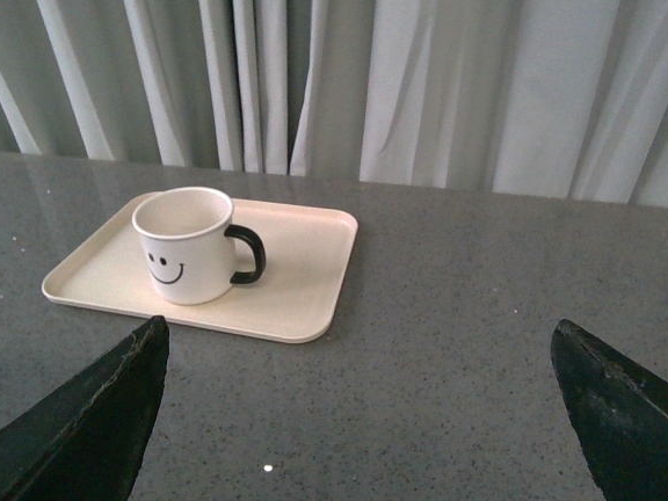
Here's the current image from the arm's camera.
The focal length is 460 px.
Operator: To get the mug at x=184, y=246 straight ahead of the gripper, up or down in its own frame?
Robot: down
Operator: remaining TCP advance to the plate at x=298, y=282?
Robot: 31.3cm
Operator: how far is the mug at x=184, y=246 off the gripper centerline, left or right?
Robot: left: 12.9cm
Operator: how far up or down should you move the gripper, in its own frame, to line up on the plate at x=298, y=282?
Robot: down: 22.1cm
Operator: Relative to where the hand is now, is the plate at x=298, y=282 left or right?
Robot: left
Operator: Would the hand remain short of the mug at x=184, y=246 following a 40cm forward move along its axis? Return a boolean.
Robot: false
